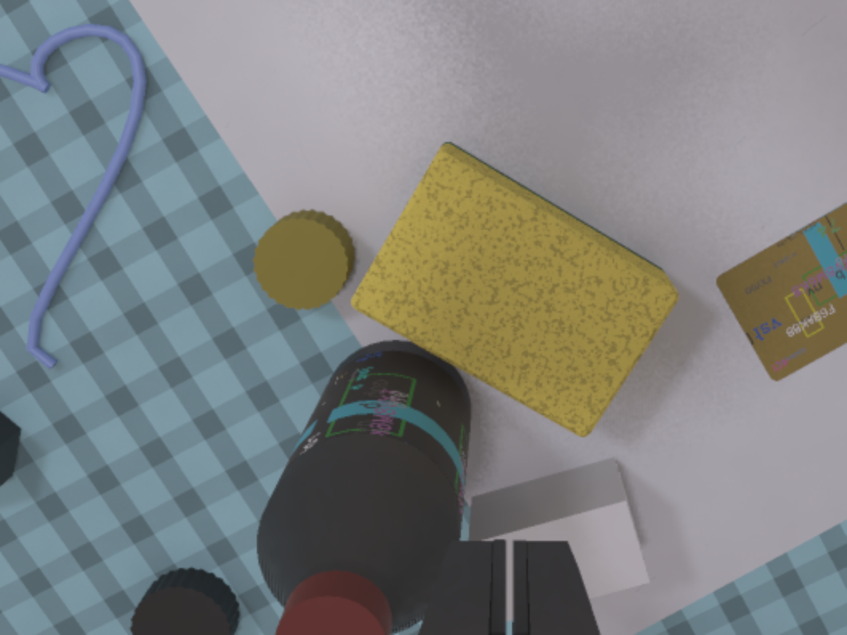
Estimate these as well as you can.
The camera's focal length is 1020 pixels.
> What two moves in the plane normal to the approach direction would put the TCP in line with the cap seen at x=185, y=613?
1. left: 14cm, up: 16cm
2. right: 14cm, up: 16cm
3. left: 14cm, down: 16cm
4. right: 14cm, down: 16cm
3
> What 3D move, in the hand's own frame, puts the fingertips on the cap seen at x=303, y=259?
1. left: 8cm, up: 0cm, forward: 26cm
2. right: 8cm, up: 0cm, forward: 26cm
1
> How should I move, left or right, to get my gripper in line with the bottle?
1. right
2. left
2
